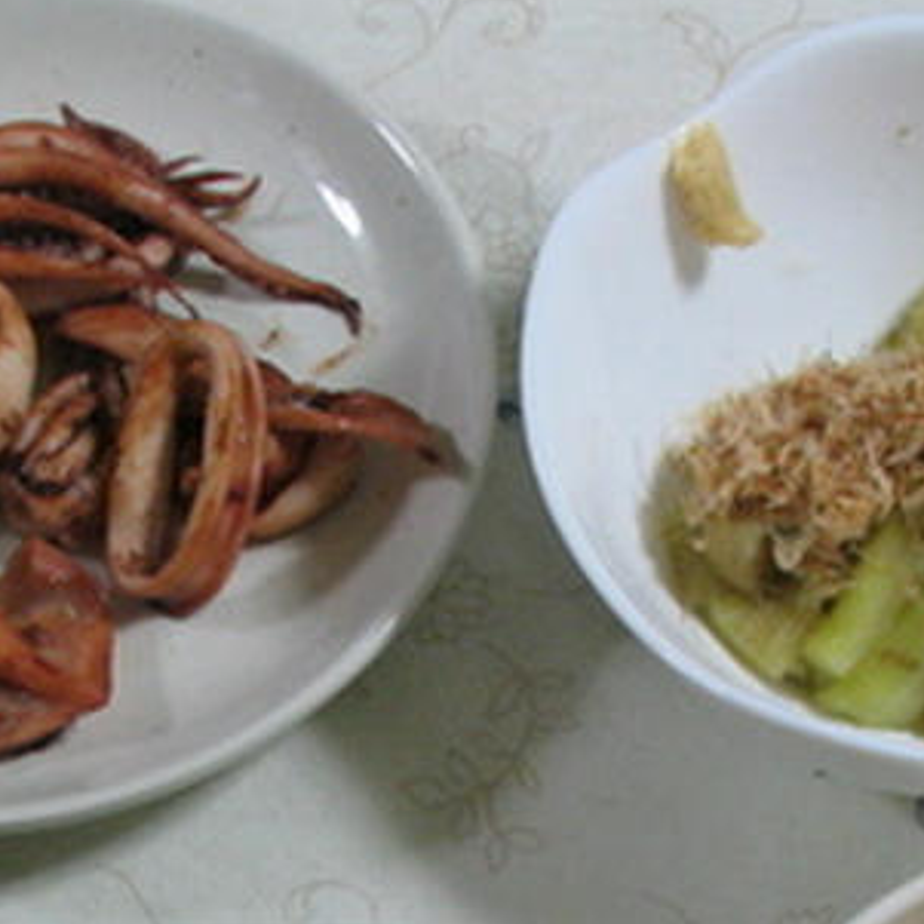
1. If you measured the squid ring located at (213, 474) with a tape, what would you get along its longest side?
about 51 mm
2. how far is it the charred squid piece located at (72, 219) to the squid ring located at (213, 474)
about 65 mm
